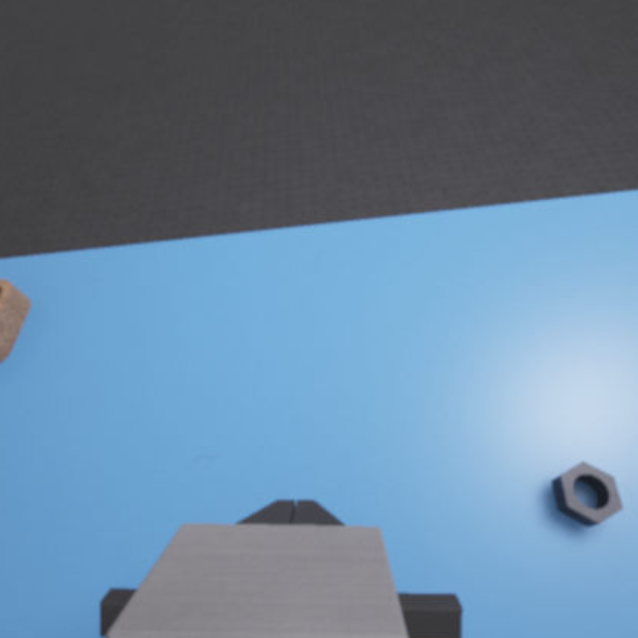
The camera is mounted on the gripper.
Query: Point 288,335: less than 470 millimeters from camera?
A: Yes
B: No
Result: A
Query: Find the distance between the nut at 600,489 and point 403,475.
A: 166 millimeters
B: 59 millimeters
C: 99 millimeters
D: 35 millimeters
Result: C
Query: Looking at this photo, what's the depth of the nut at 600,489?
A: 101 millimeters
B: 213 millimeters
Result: B
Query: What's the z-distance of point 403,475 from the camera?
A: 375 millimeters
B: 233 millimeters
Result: B
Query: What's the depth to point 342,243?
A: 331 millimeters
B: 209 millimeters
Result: A
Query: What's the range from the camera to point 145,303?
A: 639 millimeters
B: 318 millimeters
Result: B
